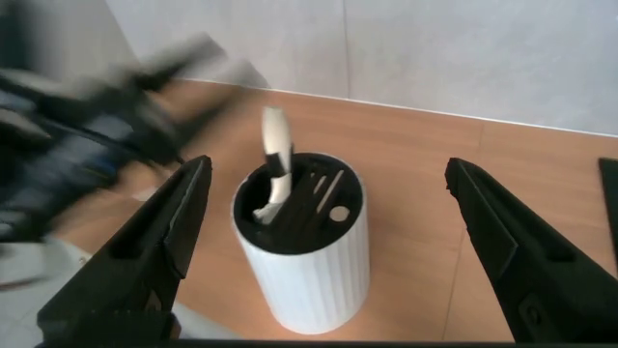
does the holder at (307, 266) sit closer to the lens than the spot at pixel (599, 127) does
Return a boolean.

True

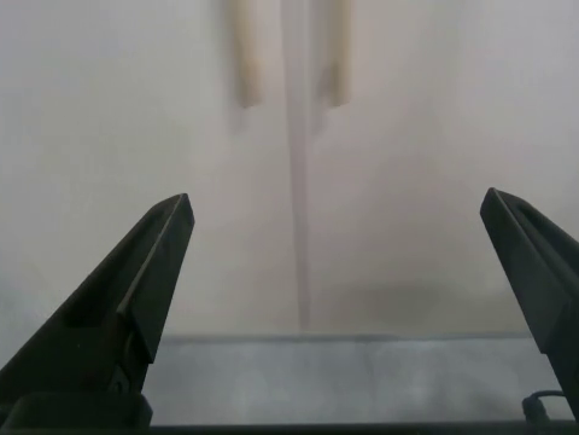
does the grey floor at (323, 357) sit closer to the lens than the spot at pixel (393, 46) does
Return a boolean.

False

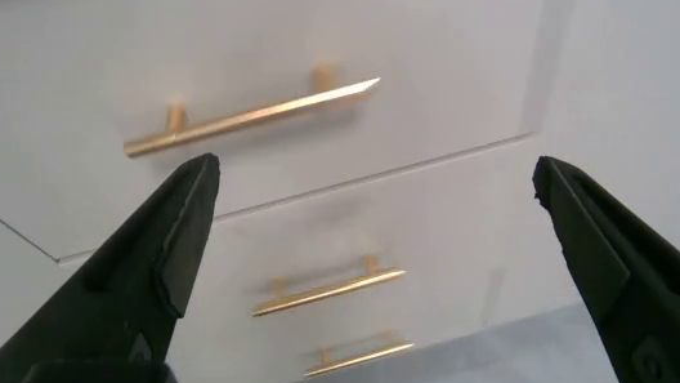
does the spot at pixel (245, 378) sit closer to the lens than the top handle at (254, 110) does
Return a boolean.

False

